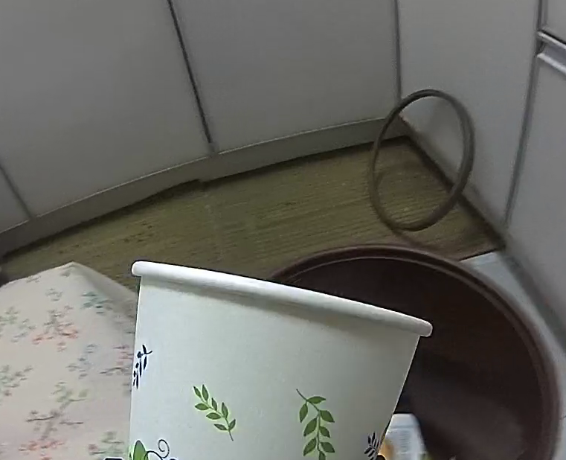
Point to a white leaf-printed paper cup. (269, 448)
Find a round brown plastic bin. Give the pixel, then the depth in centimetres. (522, 347), 30.1 cm
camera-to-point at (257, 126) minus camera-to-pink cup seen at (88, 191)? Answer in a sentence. This photo doesn't show any pink cup.
